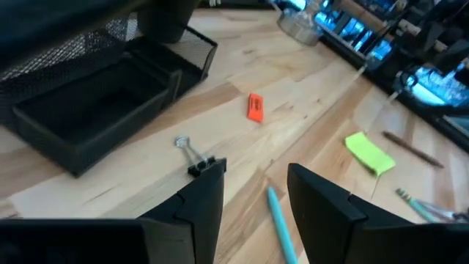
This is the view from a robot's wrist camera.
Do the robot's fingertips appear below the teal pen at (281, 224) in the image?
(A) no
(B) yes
(A) no
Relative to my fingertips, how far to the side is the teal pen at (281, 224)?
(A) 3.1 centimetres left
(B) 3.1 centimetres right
(B) 3.1 centimetres right
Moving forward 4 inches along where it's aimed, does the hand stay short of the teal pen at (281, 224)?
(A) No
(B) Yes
(A) No
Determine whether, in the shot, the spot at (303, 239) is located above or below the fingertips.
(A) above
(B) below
(B) below
